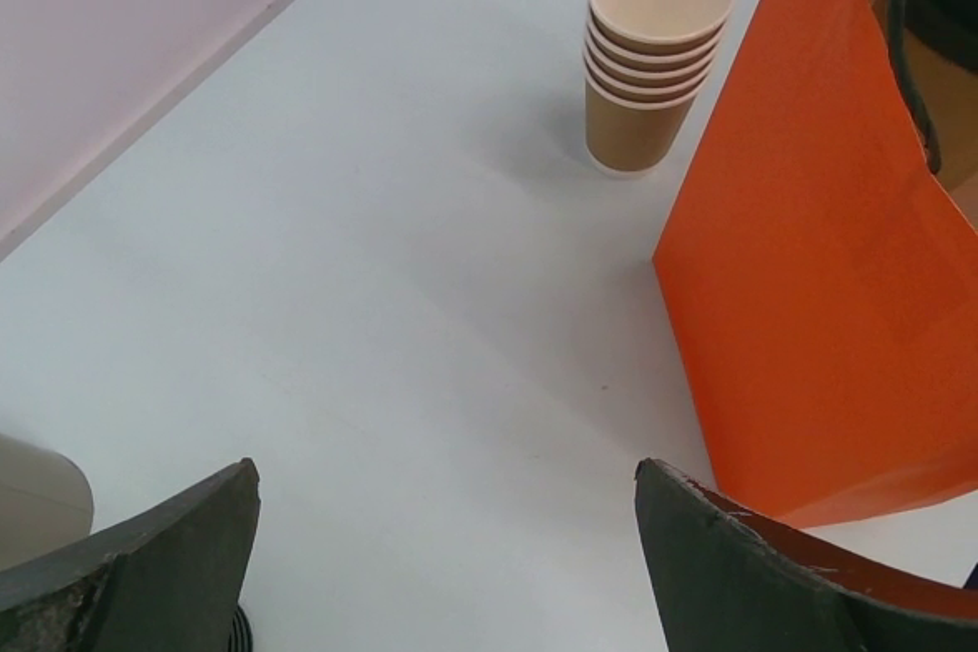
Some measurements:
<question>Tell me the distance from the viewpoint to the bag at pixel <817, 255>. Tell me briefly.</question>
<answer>It's roughly 0.268 meters from the lens.</answer>
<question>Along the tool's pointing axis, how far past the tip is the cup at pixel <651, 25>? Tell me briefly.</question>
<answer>It's 0.337 meters.</answer>
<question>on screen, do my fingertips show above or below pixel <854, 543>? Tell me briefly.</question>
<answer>In the picture, the fingertips are above pixel <854, 543>.</answer>
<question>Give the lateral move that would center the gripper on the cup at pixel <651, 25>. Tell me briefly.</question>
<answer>That's 0.123 meters right.</answer>
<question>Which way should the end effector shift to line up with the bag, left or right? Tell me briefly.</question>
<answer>Right, as far as I can tell.</answer>
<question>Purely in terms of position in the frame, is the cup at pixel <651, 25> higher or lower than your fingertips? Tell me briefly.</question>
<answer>The cup at pixel <651, 25> is higher in the frame.</answer>
